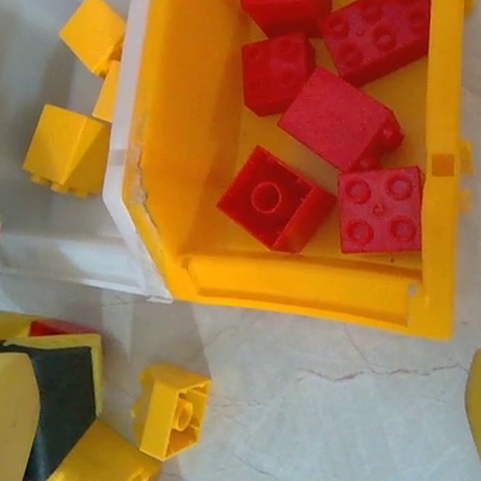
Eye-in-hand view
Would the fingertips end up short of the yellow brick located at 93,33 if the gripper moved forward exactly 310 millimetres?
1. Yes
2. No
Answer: 2
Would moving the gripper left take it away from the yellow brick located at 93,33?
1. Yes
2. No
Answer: 2
